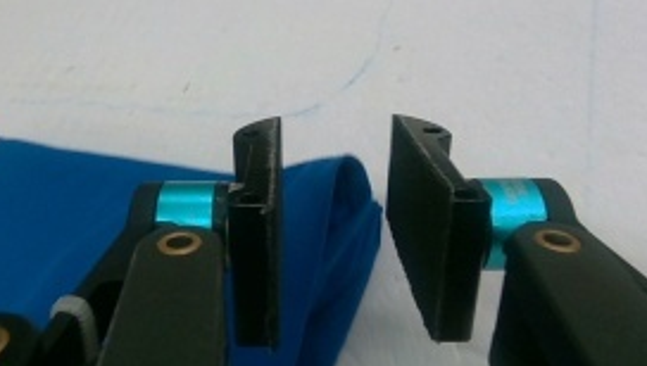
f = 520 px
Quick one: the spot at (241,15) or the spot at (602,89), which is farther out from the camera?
the spot at (241,15)
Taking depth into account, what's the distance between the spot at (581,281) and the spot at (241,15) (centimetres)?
19.8 centimeters
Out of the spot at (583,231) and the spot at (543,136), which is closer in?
the spot at (583,231)
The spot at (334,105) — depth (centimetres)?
18.4 centimeters
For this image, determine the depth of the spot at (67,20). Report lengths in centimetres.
27.2 centimeters
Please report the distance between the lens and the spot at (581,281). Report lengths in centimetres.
6.7 centimeters
